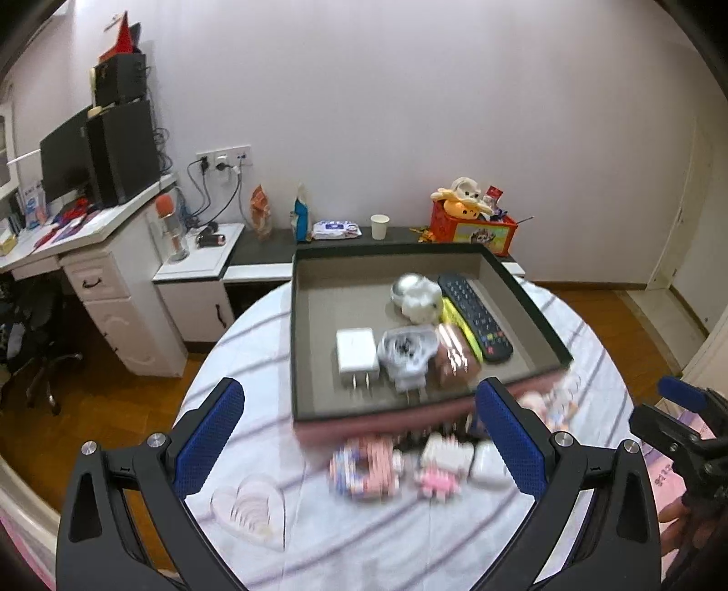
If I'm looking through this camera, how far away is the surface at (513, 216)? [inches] 48.7 in
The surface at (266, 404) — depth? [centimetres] 24.5 cm
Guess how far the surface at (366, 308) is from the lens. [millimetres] 353 mm
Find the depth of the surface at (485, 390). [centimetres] 9.8 cm
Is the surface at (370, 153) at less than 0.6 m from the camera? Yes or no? no
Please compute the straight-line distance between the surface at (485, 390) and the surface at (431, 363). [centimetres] 16.9 cm
